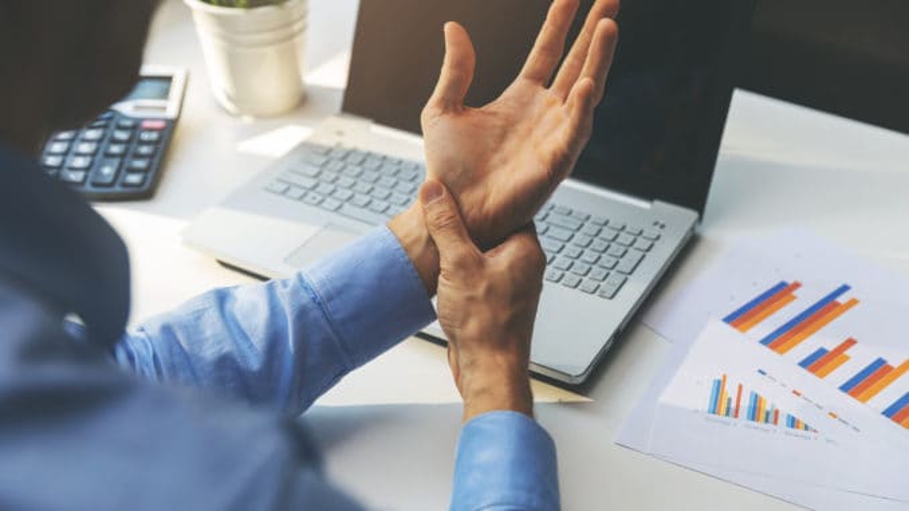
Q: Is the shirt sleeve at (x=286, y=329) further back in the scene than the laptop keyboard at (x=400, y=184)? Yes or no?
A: no
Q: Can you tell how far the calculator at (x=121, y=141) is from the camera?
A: I'd say 127.5 cm.
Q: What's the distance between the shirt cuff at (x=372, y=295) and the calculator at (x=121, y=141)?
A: It comes to 34.3 cm.
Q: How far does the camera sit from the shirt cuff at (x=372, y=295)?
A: Roughly 106.0 cm.
